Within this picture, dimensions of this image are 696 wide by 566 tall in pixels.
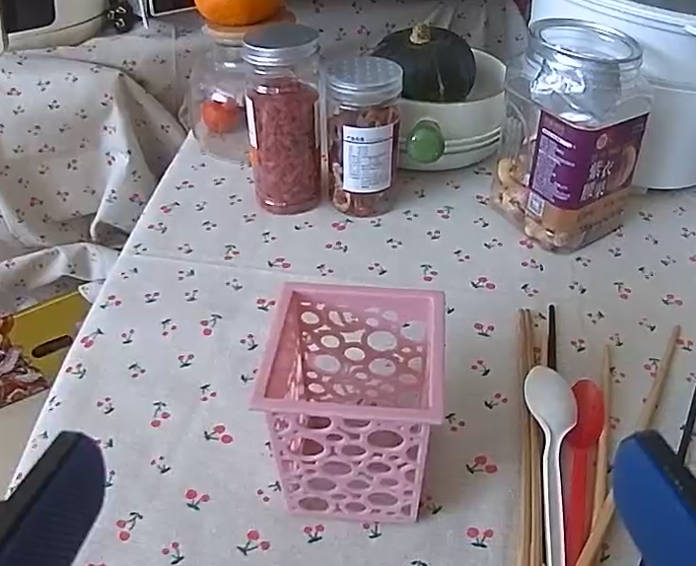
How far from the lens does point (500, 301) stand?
0.418 m

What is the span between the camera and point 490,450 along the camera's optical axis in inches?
12.87

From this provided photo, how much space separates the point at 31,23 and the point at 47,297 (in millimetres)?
327

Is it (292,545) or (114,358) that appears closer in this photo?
(292,545)

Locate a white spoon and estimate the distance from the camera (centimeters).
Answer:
(551,437), 31.4 centimeters

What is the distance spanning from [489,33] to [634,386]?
0.546m

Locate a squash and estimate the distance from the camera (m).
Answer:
(433, 92), 0.502 m

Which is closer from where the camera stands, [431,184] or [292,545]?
[292,545]

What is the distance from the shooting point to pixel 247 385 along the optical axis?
36.8 cm

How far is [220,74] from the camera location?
0.514 m

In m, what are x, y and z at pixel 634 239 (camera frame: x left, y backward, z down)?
(-0.240, -0.468, -0.036)

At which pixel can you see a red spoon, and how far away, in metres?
(583, 486), 0.296 metres

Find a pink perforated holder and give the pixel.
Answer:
[349, 402]

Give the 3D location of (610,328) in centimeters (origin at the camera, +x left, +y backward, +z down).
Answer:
(-18.3, -39.5, 3.3)

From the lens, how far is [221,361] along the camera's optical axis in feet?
1.248

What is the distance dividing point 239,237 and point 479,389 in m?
0.224

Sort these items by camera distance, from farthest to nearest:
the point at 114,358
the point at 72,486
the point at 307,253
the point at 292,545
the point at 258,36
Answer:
the point at 307,253 > the point at 258,36 > the point at 114,358 > the point at 292,545 > the point at 72,486

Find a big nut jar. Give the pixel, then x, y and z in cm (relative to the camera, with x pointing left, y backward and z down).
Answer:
(581, 141), at (-16.0, -38.7, -9.7)

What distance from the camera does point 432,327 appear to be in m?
0.266

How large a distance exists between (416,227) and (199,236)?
0.569 feet

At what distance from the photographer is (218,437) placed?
337mm

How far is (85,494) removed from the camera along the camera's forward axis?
0.320ft
